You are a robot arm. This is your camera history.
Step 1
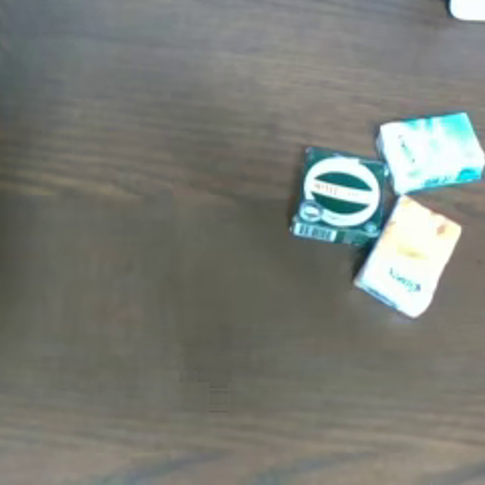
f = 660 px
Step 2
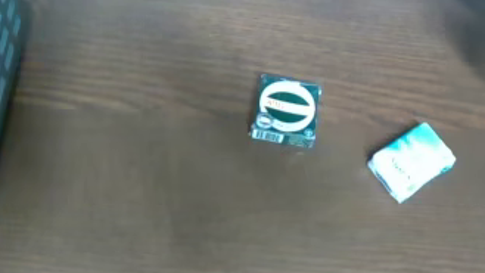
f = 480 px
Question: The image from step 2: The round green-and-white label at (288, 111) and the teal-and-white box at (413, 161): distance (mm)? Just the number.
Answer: 134

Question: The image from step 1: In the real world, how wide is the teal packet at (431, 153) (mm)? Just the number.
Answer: 74

